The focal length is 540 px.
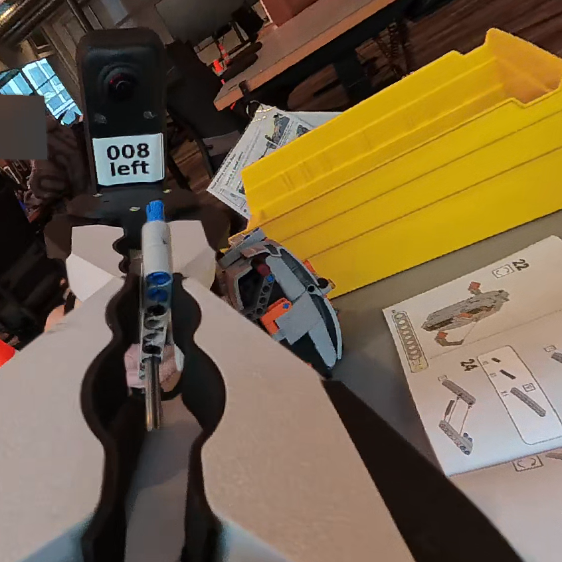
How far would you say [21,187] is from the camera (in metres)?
3.785

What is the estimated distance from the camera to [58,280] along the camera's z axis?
8.736 ft

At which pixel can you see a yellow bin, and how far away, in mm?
(415, 156), 440 mm

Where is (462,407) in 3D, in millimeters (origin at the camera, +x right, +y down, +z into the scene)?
(91, 70, 315)

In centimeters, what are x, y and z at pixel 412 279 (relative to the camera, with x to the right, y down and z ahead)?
(9.8, 0.2, 48.3)

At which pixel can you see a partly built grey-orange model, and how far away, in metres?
(284, 307), 0.379 metres

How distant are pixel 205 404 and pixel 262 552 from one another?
3.6 cm

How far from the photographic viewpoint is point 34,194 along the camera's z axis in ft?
10.827

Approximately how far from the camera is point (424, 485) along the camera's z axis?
3.16 inches

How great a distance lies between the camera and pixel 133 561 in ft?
1.109

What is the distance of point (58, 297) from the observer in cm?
265.0

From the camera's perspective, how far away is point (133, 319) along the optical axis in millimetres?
125

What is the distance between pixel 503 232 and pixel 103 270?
369 millimetres

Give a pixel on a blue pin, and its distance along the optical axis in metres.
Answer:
(155, 211), 0.145 metres

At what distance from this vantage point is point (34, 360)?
0.302 ft
